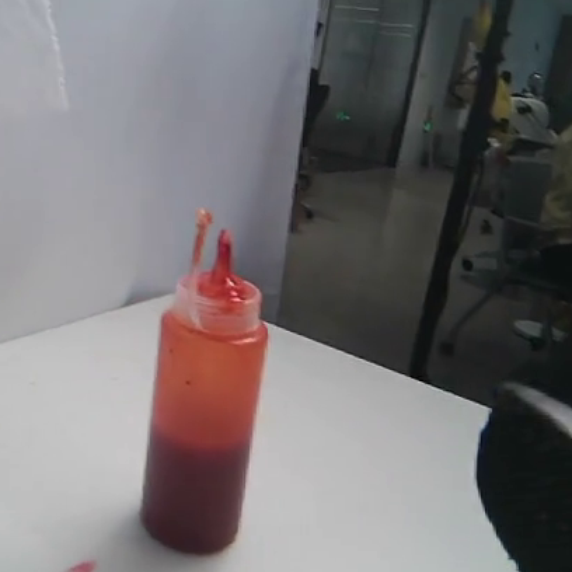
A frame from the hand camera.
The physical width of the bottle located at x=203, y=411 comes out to 6.5cm.
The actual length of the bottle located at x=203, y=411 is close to 20.5cm.
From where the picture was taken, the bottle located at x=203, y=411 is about 40.9cm away.
